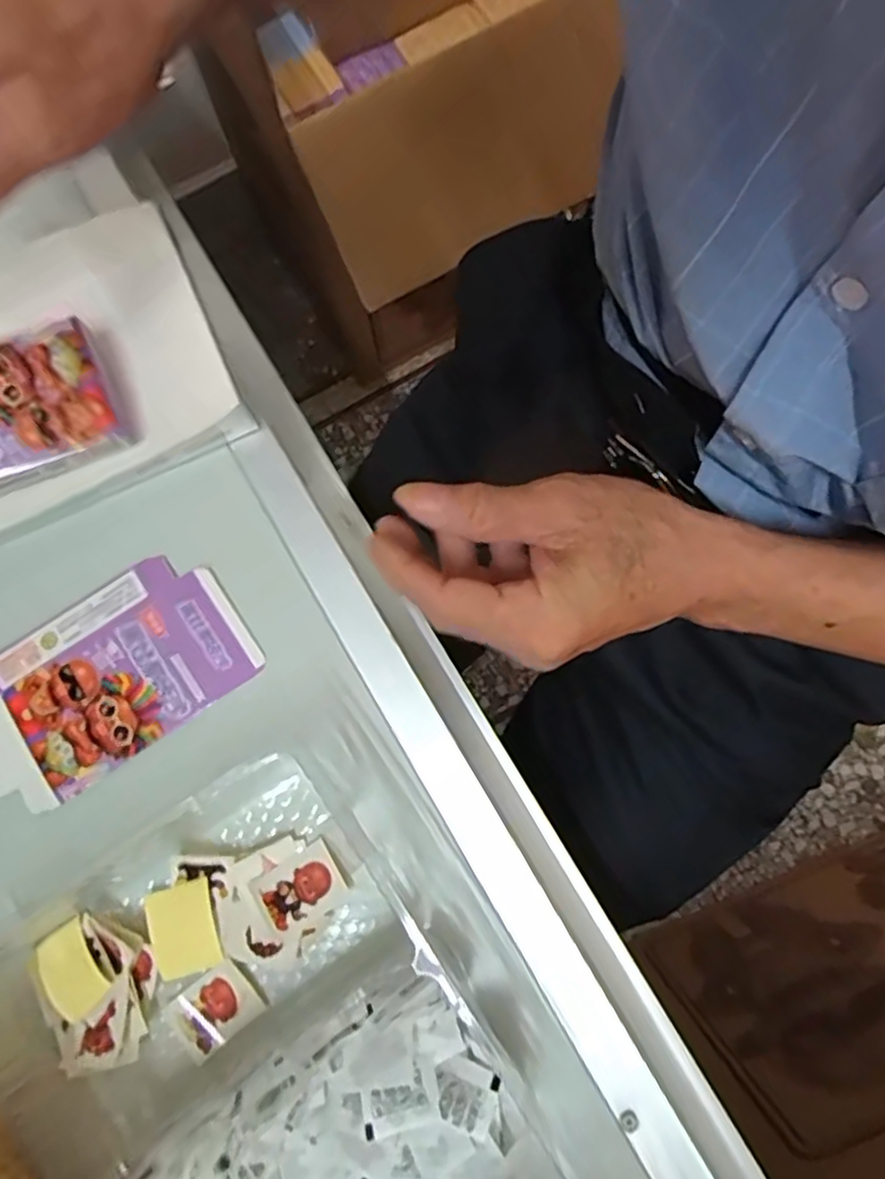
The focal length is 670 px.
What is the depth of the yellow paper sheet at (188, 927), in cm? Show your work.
Edges: (174, 882), (193, 976)
Real size ≈ 4.5 cm
Apparent size = √((193 − 174)² + (976 − 882)²) = 96 px
Distance from the camera = focal length × real size / apparent size = 670 × 4.5 / 96 = 31.4 cm
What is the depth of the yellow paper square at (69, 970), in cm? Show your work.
Edges: (49, 934), (94, 1010)
Real size ≈ 4.1 cm
Apparent size = √((94 − 49)² + (1010 − 934)²) = 88 px
Distance from the camera = focal length × real size / apparent size = 670 × 4.1 / 88 = 31.2 cm
